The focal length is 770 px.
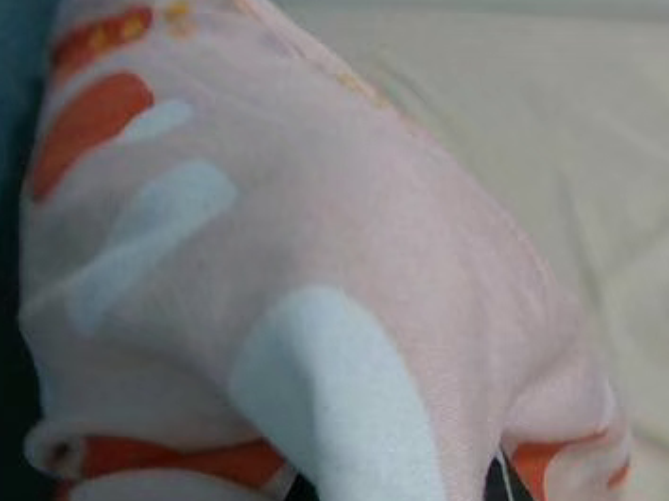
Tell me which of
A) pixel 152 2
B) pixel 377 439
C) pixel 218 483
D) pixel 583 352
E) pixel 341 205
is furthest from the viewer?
pixel 152 2

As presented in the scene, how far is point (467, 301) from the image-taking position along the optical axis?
8.7 cm

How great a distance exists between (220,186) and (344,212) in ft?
0.14

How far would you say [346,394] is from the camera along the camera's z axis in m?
0.07

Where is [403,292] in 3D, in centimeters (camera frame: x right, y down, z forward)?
(0.7, 0.5, 8.2)

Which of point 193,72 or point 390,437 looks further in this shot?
point 193,72

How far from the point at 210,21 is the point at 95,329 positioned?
0.14m

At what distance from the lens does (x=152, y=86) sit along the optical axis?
0.680 ft

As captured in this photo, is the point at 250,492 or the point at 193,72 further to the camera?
the point at 193,72

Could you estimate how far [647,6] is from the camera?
3.114 feet

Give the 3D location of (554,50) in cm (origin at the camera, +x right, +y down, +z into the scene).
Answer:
(25.1, -22.8, 89.4)

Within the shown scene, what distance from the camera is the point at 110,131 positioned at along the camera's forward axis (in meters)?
0.19

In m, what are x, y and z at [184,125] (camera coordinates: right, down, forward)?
(-0.034, -0.028, 0.177)

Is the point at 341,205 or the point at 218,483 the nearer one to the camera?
the point at 341,205

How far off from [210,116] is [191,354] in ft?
0.27

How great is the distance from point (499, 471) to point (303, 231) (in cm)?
3.7

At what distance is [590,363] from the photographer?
0.480 feet

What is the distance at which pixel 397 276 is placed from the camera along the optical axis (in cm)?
8.4

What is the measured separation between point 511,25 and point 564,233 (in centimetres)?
34.2

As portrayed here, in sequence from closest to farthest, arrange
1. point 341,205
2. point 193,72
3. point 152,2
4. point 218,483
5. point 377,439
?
point 377,439 → point 341,205 → point 218,483 → point 193,72 → point 152,2

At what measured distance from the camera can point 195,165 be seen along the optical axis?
0.15 m

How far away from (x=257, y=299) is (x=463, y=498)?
32mm

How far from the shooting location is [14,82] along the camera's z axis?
375mm
